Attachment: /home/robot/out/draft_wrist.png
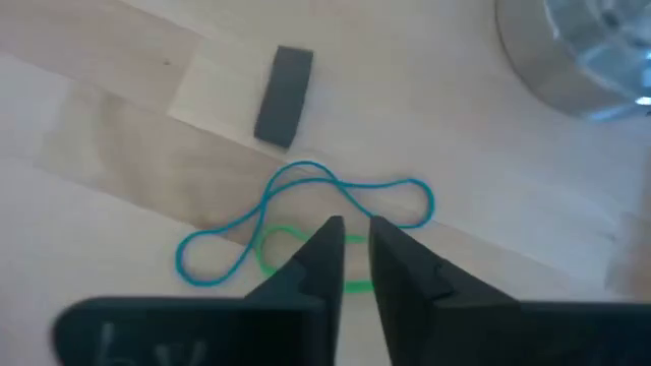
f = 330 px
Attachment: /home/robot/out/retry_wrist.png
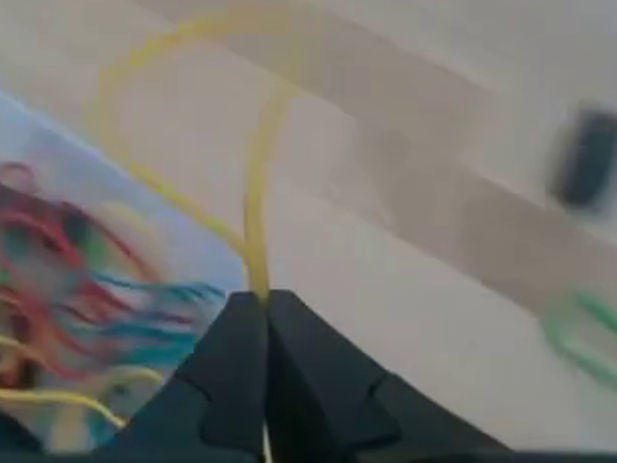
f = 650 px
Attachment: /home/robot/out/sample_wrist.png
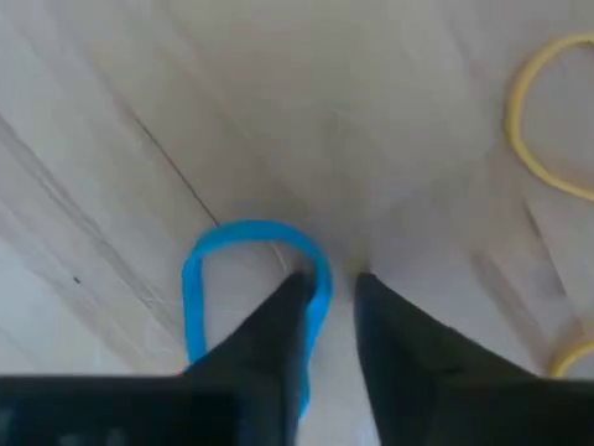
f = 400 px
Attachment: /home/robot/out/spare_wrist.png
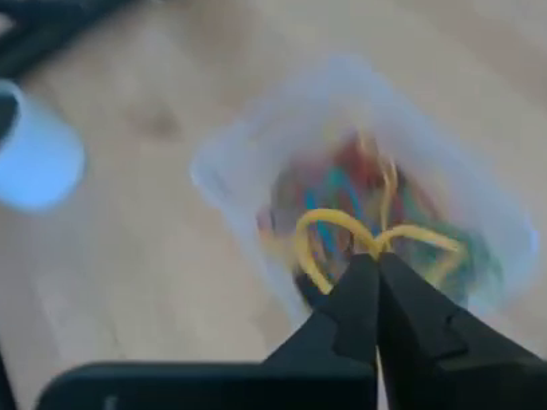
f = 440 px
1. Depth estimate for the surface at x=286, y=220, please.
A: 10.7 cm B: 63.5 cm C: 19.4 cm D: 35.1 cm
D: 35.1 cm
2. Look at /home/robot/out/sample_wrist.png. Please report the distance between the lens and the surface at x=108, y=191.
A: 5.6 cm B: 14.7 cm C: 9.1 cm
C: 9.1 cm
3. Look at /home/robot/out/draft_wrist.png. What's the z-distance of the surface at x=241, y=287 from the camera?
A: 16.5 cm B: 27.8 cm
A: 16.5 cm
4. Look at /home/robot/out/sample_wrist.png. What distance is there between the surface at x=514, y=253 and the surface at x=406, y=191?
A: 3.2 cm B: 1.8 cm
A: 3.2 cm
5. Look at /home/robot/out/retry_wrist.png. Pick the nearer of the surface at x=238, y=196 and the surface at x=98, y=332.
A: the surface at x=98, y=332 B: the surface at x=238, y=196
A: the surface at x=98, y=332
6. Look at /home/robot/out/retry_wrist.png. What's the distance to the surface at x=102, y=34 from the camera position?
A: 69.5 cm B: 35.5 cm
B: 35.5 cm
